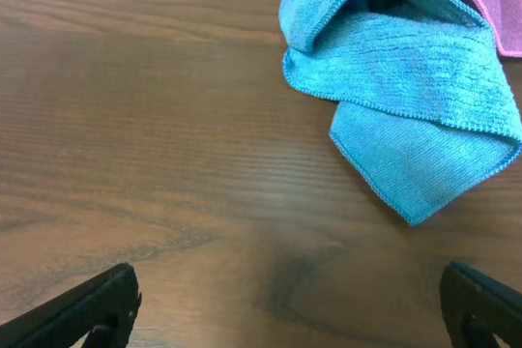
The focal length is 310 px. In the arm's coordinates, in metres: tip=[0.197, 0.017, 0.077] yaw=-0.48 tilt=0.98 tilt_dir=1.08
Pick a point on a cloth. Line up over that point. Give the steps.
Cloth: pixel (397, 59)
Where the gripper would land: (279, 322)
Offset right in the picture ≈ 0.074 m
Offset up in the picture ≈ 0.152 m
Picture right, in the arm's axes = (cos(yaw), sin(yaw)) = (cos(-0.48), sin(-0.48)) = (0.887, -0.462)
Picture up, in the arm's axes = (-sin(yaw), cos(yaw)) = (0.462, 0.887)
Move = offset right · picture right + offset up · picture up = 0.074 · (0.887, -0.462) + 0.152 · (0.462, 0.887) = (0.136, 0.101) m
Target = tip + move = (0.197, 0.017) + (0.136, 0.101) = (0.333, 0.118) m
Distance to move = √(0.136² + 0.101²) = 0.169 m
Lined up already (within 0.02 m)? 0.169 ≥ 0.02, so no
